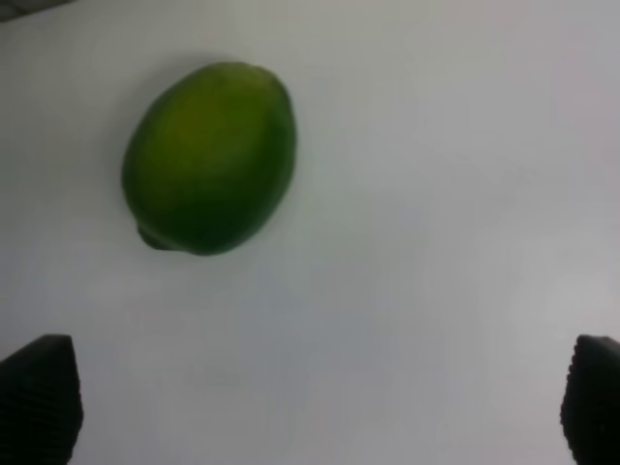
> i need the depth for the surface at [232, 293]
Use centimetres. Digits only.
26.4
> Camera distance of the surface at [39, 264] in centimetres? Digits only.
27.0
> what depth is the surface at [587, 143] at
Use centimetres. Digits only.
24.8
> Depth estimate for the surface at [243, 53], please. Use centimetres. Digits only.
25.9
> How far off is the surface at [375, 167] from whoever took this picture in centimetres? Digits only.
25.5
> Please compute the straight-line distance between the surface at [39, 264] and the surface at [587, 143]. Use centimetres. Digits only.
24.7
